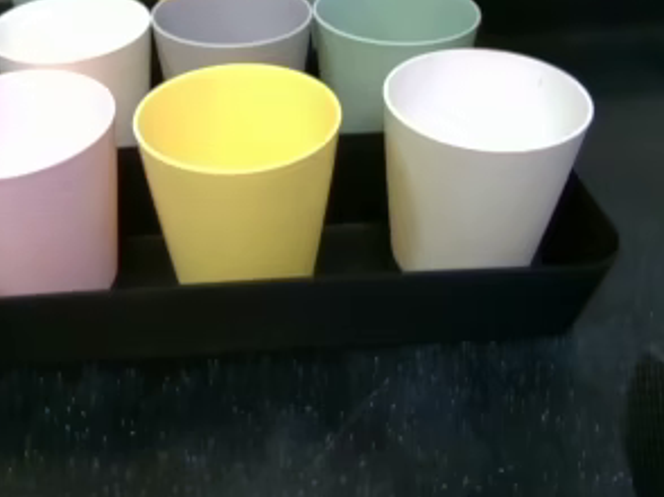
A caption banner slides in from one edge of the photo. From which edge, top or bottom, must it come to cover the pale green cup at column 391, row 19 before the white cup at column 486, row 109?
top
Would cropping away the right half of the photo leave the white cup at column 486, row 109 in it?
no
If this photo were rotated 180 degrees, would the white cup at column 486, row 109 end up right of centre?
no
